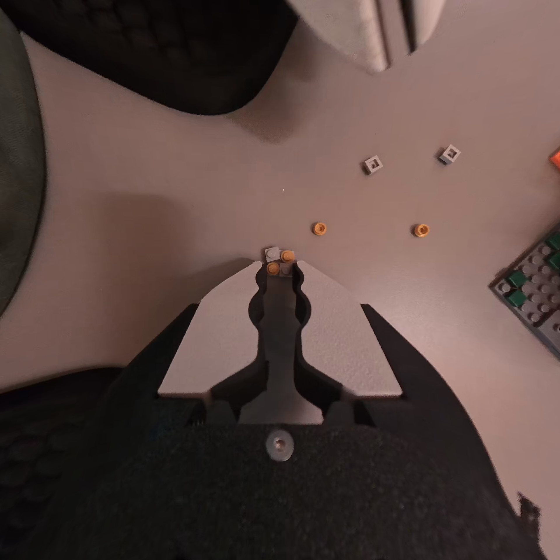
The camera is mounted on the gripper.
> Need the camera-distance difference: pixel 300,326 minus pixel 254,271. (Unit: mm) Format: JSON
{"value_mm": 31}
> Report the depth value at pixel 292,218. (Unit: mm) Format: JSON
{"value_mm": 148}
> I'd like to know the distance between pixel 325,233 and pixel 379,399. (Unit: mm) Format: JSON
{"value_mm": 104}
> Who is nearer to the camera, pixel 379,399 or pixel 453,55? Format: JSON
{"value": "pixel 379,399"}
> Along the viewing direction, how far away is pixel 325,233 in mm? Format: JSON
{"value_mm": 147}
> Depth to pixel 494,303, please. (Unit: mm) Format: JSON
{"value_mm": 145}
